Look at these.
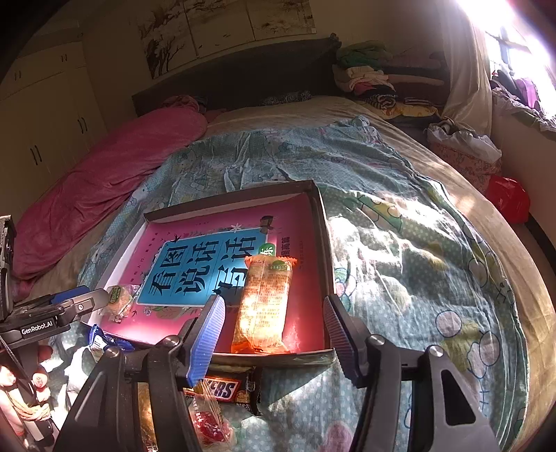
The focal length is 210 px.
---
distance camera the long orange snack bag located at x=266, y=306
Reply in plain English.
The long orange snack bag located at x=266, y=306 is at a depth of 15.7 cm.
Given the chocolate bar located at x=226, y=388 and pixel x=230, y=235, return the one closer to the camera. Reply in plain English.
Depth-wise, of the chocolate bar located at x=226, y=388 and pixel x=230, y=235, the nearer is the chocolate bar located at x=226, y=388.
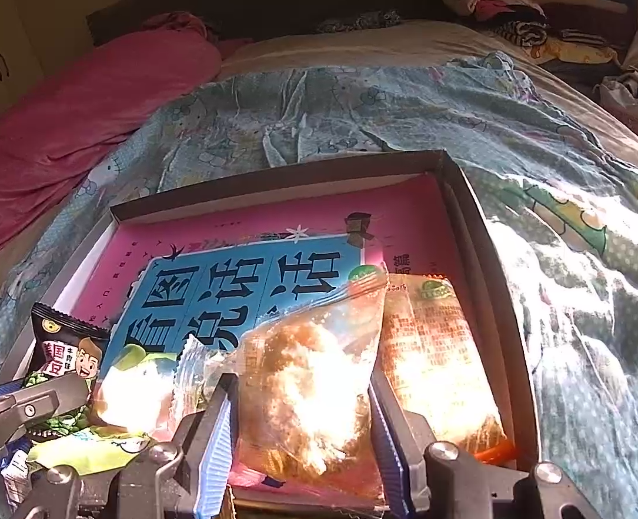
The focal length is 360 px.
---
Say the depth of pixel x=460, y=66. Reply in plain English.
Pixel x=460, y=66 has a depth from the camera of 53.4 cm.
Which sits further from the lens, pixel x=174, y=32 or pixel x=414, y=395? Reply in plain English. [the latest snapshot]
Of the two, pixel x=414, y=395 and pixel x=174, y=32, the farther is pixel x=174, y=32.
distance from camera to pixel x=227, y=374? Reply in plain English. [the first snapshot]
The estimated depth of pixel x=227, y=374 from the camera is 14.3 cm.
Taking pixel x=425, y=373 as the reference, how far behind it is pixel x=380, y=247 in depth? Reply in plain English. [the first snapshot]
Compared with pixel x=425, y=373, pixel x=380, y=247 is farther from the lens by 15.5 cm.
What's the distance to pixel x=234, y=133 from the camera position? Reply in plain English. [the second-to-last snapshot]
The distance between the lens and pixel x=234, y=133 is 56.9 cm.
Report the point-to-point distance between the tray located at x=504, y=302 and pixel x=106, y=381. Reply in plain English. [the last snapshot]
The tray located at x=504, y=302 and pixel x=106, y=381 are 18.6 cm apart.
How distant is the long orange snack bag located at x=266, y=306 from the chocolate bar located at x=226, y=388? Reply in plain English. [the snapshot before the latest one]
The Euclidean distance from the chocolate bar located at x=226, y=388 to the long orange snack bag located at x=266, y=306 measures 7.4 cm.
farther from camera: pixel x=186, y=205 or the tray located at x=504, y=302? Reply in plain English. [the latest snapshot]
Ranking pixel x=186, y=205 and the tray located at x=504, y=302 by depth, the farther comes out as pixel x=186, y=205.
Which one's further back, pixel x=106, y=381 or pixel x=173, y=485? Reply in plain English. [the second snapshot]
For pixel x=106, y=381 versus pixel x=173, y=485, the deeper object is pixel x=106, y=381.
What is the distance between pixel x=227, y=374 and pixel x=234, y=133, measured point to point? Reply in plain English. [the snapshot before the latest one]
Pixel x=227, y=374 and pixel x=234, y=133 sit about 61.2 cm from each other.
